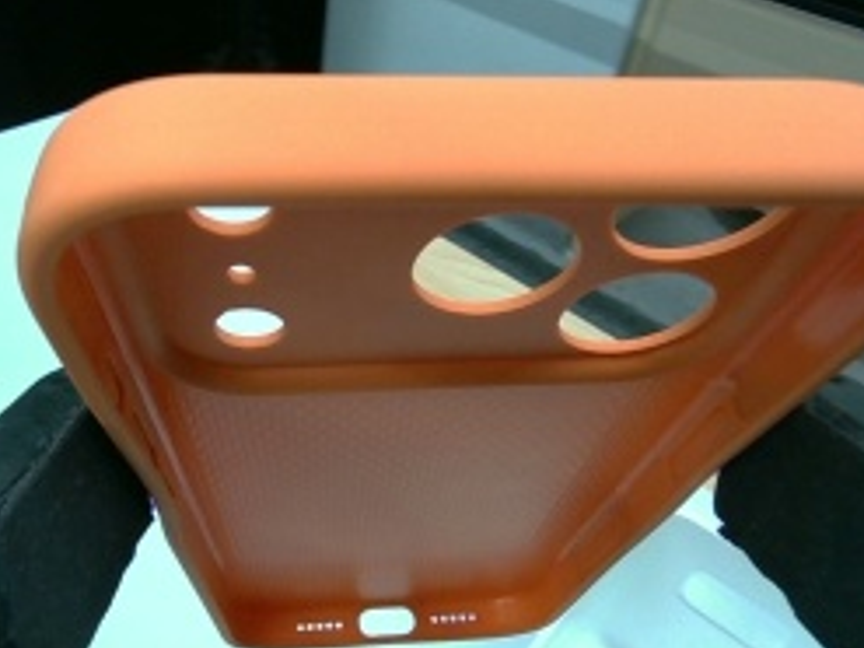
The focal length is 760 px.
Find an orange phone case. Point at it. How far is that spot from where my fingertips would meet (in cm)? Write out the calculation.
Where the fingertips would meet: pixel (425, 390), depth: about 11.2 cm
Orange phone case: pixel (411, 450), depth: about 9.1 cm
Ahead = object depth - fingertip depth = 9.1 - 11.2 = -2.1 cm
Right of the fingertips: about -0.3 cm
Down from the fingertips: about 0.6 cm
Distance = sqrt(ahead^2 + right^2 + down^2) = sqrt((-2.1)^2 + (-0.3)^2 + 0.6^2) = 2.2 cm
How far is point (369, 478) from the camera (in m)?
0.10
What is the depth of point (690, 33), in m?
1.30
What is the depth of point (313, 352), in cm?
7.5
